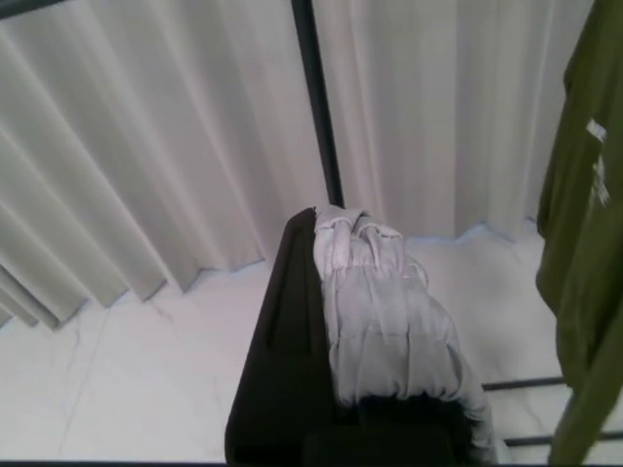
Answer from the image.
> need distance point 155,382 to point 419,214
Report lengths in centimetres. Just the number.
106.1
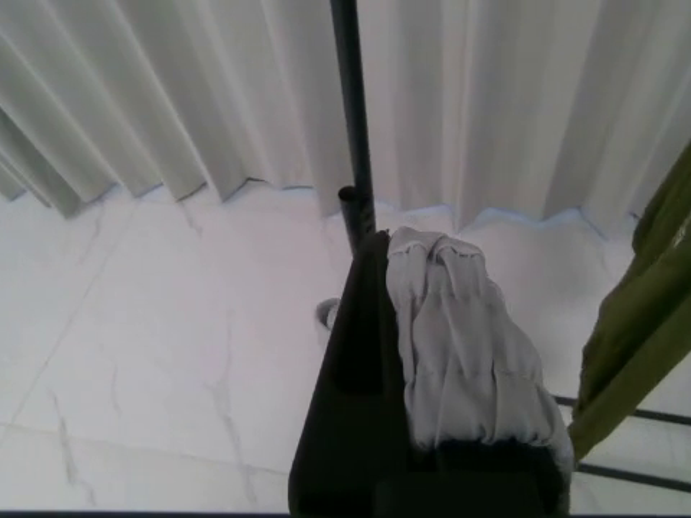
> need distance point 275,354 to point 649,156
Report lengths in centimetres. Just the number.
106.5
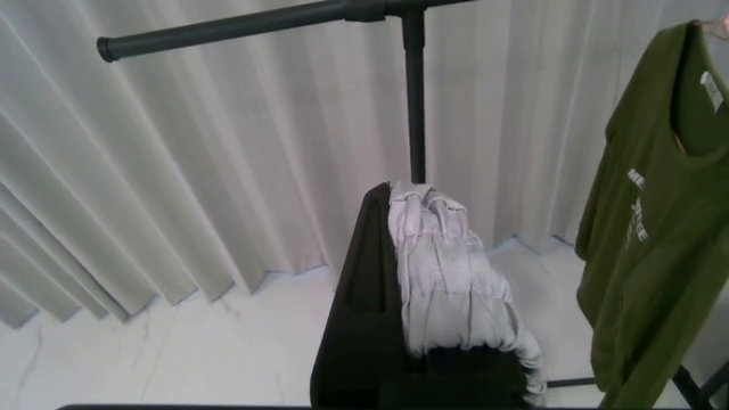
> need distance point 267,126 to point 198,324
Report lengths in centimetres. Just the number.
87.9
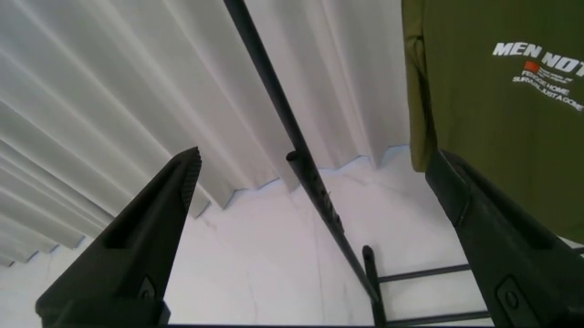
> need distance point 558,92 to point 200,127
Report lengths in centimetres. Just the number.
112.8
